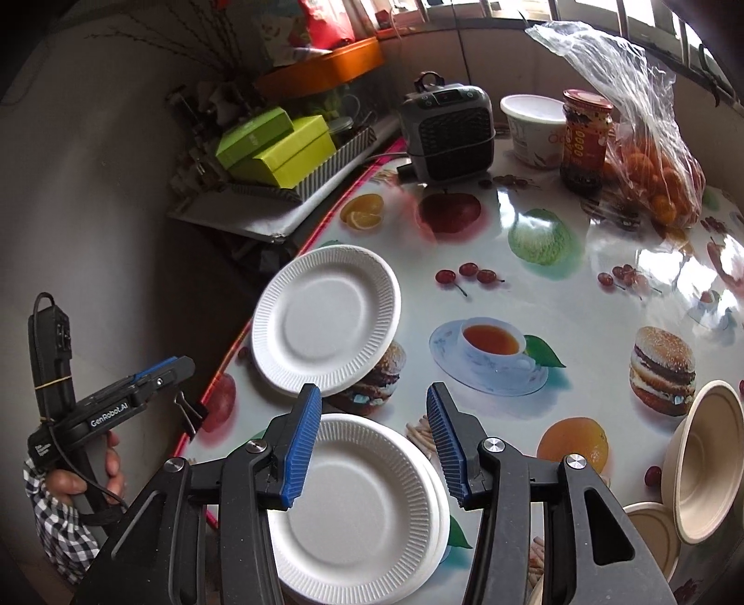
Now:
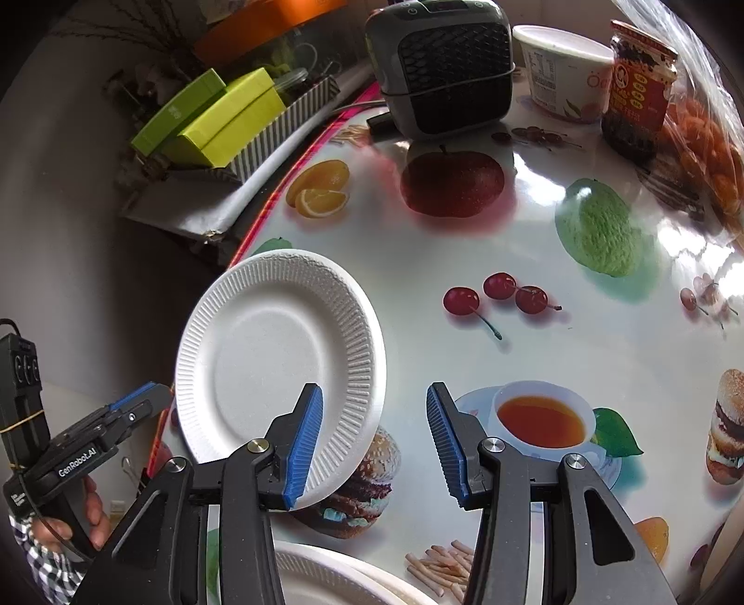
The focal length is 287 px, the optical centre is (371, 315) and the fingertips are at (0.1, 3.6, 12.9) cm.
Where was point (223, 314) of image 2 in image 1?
[295, 282]
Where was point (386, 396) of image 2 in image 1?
[399, 327]
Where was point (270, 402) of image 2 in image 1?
[325, 334]
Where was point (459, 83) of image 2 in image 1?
[456, 148]
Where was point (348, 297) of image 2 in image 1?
[383, 272]
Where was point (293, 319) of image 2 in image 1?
[346, 284]
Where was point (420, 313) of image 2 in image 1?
[420, 283]
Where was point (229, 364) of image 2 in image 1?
[297, 312]
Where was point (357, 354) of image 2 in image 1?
[386, 302]
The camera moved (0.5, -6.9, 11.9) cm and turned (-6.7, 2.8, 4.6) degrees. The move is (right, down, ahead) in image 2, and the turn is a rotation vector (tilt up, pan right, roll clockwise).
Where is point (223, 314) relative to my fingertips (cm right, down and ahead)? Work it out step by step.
In image 1: (295, 282)
Lens distortion: small
Corrected for the turn = (295, 282) rotated by (6.7, -2.8, -4.6) degrees = (274, 254)
Disparity in y = 254 - 314 = -60 px
Pixels from centre = 254 - 315 = -61 px
Depth = (focal length * move down - pixels from centre * move ahead) / disparity = (287 * (-6.9) - (-61) * 11.9) / (-60) = (-1980.3 - (-725.9)) / (-60) = -1254.4 / (-60) = 20.9 cm
Right of the camera: about -11.9 cm
Down from the camera: about -0.1 cm
Offset = (right, down, depth) - fingertips = (-11.9, -0.1, 20.9) - (0.1, 3.6, 12.9) = (-12.0, -3.7, 8.0) cm
Between the fingers? no
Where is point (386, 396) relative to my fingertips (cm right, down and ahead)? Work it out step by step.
In image 1: (399, 327)
Lens distortion: small
Corrected for the turn = (399, 327) rotated by (6.7, -2.8, -4.6) degrees = (384, 292)
Disparity in y = 292 - 396 = -104 px
Pixels from centre = 292 - 315 = -23 px
Depth = (focal length * move down - pixels from centre * move ahead) / disparity = (287 * (-6.9) - (-23) * 11.9) / (-104) = (-1980.3 - (-273.7)) / (-104) = -1706.6 / (-104) = 16.4 cm
Right of the camera = (x - centre x) * depth / focal length = (386 - 371) * 16.4 / 287 = 0.9 cm
Down from the camera = (y - centre y) * depth / focal length = (396 - 315) * 16.4 / 287 = 4.6 cm
Offset = (right, down, depth) - fingertips = (0.9, 4.6, 16.4) - (0.1, 3.6, 12.9) = (0.8, 1.0, 3.5) cm
Between the fingers? no
